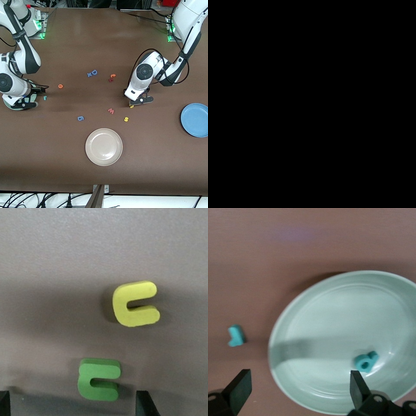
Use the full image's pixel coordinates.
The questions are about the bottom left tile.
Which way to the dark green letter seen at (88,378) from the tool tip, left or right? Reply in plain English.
Horizontally, the dark green letter seen at (88,378) is offset from the gripper to the right.

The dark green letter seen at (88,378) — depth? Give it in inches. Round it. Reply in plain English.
The distance between the lens and the dark green letter seen at (88,378) is 6 inches.

